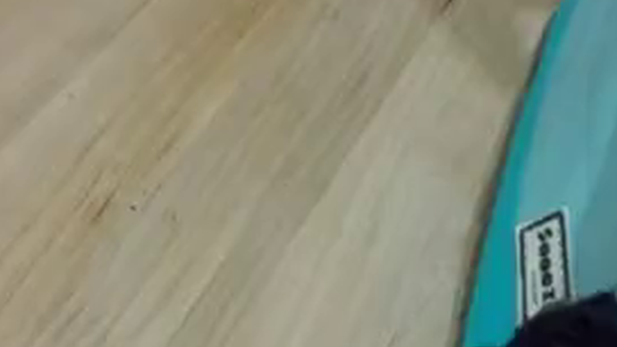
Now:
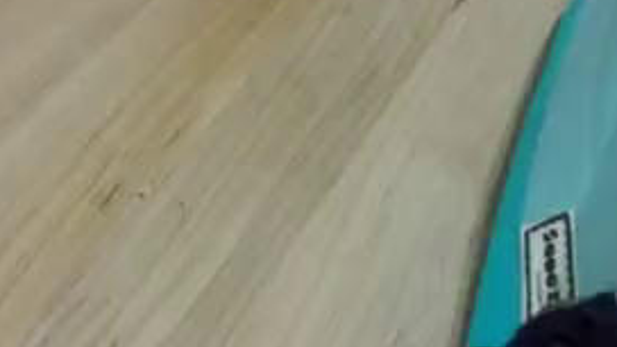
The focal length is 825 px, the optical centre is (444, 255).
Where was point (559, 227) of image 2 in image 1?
[553, 226]
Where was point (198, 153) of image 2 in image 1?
[189, 163]
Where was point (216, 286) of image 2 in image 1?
[210, 296]
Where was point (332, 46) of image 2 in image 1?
[321, 52]
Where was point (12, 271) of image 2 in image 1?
[6, 286]
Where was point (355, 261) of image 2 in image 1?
[348, 266]
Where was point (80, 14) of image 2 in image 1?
[69, 29]
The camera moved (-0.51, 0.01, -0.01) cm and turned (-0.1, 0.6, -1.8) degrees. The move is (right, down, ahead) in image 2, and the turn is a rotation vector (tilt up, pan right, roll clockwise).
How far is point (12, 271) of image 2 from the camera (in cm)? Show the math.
In image 1: (6, 286)
Lens distortion: small
With the camera's turn undone = (6, 286) rotated by (0.1, -0.6, 1.8) degrees = (-6, 271)
Disparity in x = -6 - 12 = -18 px
Pixels from centre = -6 - 444 = -450 px
Depth = (focal length * move right - pixels from centre * move ahead) / disparity = (825 * (-0.51) - (-450) * (-0.01)) / (-18) = (-420.75 - 4.5) / (-18) = -425.25 / (-18) = 23.6 cm
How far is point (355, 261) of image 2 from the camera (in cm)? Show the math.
In image 1: (348, 266)
Lens distortion: small
With the camera's turn undone = (348, 266) rotated by (0.1, -0.6, 1.8) degrees = (339, 261)
Disparity in x = 339 - 355 = -16 px
Pixels from centre = 339 - 444 = -105 px
Depth = (focal length * move right - pixels from centre * move ahead) / disparity = (825 * (-0.51) - (-105) * (-0.01)) / (-16) = (-420.75 - 1.05) / (-16) = -421.8 / (-16) = 26.4 cm
